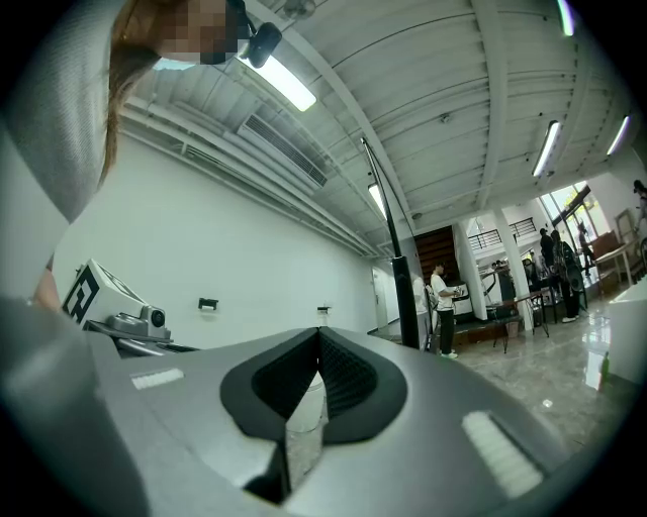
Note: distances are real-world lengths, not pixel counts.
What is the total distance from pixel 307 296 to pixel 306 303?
106 mm

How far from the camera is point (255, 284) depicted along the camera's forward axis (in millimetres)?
1634

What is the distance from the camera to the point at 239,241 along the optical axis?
1617 millimetres

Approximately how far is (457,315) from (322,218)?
3.660m

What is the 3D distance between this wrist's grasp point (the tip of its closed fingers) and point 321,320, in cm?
238.8

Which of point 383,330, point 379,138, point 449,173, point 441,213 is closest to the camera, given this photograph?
point 379,138

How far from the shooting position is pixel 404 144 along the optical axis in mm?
1481

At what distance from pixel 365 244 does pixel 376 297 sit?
1745 millimetres

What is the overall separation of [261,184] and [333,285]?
2019 mm

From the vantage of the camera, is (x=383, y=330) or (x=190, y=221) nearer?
(x=190, y=221)

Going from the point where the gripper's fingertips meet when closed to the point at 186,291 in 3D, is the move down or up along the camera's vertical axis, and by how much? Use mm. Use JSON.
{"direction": "down", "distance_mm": 266}

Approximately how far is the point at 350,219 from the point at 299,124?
208.3cm

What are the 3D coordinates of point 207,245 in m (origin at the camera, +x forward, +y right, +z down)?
(1.326, -1.147, -0.095)

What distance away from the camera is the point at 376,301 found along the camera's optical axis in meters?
4.145

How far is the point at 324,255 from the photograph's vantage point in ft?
9.224

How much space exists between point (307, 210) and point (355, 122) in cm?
136.1

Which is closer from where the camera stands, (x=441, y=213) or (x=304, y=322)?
(x=304, y=322)

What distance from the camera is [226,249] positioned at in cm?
148.0

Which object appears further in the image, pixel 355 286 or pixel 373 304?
pixel 373 304

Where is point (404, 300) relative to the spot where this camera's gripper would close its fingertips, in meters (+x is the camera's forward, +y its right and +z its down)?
(0.212, 0.198, 0.051)

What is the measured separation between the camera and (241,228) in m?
1.676

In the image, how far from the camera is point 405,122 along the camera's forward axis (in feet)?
3.983

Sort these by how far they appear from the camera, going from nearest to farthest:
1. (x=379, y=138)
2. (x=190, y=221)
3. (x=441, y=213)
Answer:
(x=190, y=221) < (x=379, y=138) < (x=441, y=213)

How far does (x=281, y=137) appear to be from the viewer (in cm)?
135.5

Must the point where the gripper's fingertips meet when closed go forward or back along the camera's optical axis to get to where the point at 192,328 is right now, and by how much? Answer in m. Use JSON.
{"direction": "forward", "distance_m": 0.904}

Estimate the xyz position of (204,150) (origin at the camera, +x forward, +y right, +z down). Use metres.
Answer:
(1.161, -1.212, -1.083)

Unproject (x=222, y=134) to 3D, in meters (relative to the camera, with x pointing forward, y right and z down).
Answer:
(1.157, -1.015, -1.240)
